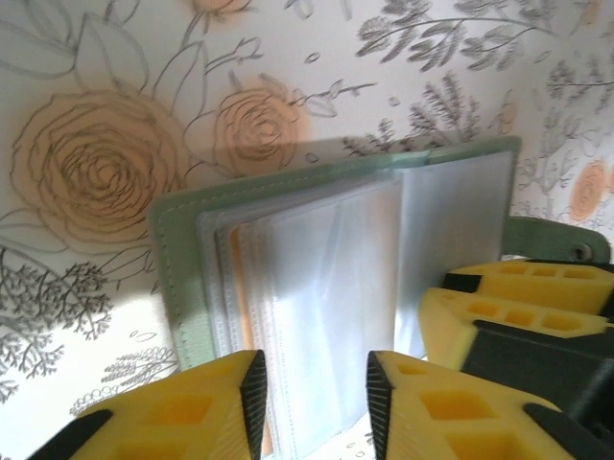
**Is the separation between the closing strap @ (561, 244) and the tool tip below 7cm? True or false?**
false

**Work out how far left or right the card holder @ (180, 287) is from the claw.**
Close to 4.0cm to the left.

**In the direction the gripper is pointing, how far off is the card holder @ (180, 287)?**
2.2cm in the pointing direction.

